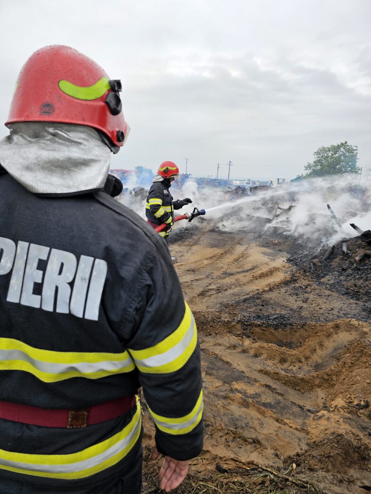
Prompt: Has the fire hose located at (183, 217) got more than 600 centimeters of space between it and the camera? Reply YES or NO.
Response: NO

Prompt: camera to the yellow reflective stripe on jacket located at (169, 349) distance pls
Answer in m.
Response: Close to 1.004 meters.

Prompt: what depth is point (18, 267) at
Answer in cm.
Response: Looks like 97.5 centimeters.

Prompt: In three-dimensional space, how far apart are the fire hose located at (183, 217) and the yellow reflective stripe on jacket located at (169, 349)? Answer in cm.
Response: roughly 361.9 centimeters

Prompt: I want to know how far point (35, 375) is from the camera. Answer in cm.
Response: Depth: 100.2 centimeters.

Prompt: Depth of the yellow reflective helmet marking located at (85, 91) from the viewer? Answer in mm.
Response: Looks like 1047 millimeters.

